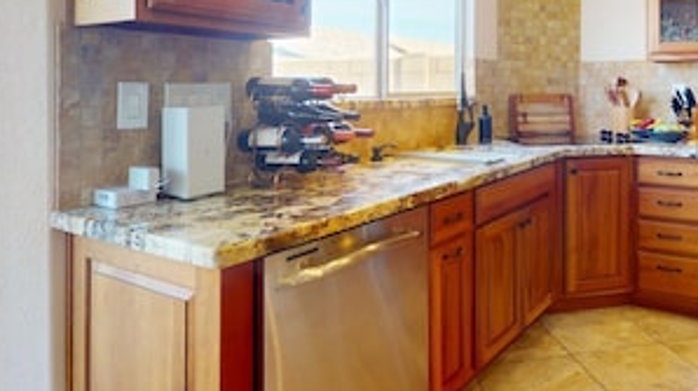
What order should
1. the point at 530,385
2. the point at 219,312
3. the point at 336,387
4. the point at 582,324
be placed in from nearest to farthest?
the point at 219,312, the point at 336,387, the point at 530,385, the point at 582,324

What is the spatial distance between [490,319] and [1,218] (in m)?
1.67

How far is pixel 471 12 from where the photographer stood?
357cm

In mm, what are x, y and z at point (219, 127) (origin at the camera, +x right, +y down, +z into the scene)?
(-351, -198, 1922)

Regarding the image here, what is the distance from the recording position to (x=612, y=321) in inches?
126

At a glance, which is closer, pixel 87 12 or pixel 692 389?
pixel 87 12

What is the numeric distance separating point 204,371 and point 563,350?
1.98 m

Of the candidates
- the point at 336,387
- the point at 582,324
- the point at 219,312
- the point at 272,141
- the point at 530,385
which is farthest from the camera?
the point at 582,324

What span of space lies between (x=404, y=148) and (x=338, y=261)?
154 cm

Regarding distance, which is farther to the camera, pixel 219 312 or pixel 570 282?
pixel 570 282

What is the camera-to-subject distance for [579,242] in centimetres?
330

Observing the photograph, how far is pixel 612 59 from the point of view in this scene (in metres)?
3.92

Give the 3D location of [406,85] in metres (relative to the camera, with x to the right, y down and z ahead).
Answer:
(0.31, -0.57, 3.27)

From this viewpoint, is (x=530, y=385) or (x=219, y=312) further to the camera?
(x=530, y=385)

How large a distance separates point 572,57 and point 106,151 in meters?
3.15

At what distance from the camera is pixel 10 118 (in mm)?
1784

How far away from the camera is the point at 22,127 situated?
179 cm

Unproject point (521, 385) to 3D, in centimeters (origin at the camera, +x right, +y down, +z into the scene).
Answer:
(72, 78, 256)

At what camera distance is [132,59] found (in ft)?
6.29

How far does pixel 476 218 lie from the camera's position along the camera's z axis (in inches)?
92.9

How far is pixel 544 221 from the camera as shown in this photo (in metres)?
3.05

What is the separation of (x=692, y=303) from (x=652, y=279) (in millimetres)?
237

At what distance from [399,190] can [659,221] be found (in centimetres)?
198
